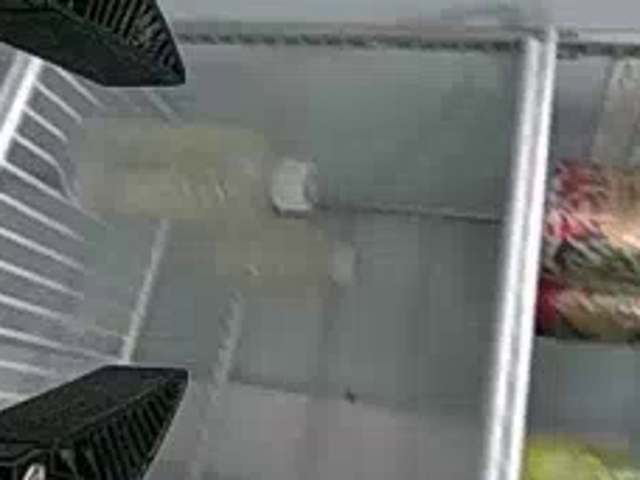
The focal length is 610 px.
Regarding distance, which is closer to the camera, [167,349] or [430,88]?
[430,88]

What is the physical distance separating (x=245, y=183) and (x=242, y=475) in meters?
0.35

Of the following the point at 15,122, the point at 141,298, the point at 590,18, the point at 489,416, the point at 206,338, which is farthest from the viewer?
the point at 206,338

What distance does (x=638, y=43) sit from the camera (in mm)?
299

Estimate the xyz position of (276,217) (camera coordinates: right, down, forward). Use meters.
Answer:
(-0.032, -0.018, 0.484)

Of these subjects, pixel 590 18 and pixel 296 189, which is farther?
pixel 296 189

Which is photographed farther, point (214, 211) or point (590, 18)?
point (214, 211)

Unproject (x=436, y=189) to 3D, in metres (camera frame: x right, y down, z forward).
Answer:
(0.107, -0.046, 0.549)

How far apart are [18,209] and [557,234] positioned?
11.84 inches

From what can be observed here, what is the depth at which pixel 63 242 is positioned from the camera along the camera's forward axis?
41.9 centimetres

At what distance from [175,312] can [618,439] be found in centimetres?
41.0

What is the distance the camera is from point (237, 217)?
380mm

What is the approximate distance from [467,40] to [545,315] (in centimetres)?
21.3

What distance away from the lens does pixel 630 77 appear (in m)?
0.33

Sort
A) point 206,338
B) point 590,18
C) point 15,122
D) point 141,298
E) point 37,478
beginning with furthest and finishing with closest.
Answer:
point 206,338, point 141,298, point 15,122, point 590,18, point 37,478

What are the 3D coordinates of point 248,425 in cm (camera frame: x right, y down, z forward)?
(-6.8, 18.1, 61.3)

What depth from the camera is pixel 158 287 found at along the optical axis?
0.50 metres

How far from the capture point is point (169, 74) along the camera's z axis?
0.18 m

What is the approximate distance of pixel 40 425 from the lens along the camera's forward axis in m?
0.14

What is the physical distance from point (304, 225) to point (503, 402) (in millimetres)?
278

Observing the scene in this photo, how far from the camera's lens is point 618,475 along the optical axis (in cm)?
26.1

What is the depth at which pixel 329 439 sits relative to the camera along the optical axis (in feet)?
1.93

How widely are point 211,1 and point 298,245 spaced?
0.19 meters
